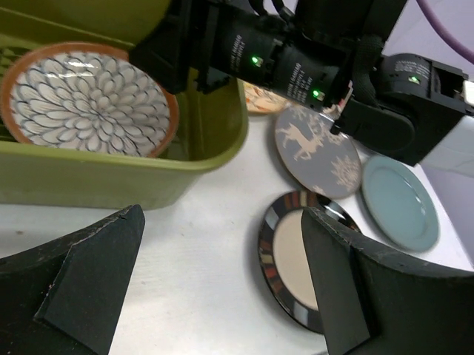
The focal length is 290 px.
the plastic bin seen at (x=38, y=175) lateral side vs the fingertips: left
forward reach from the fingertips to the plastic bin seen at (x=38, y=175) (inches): 3.2
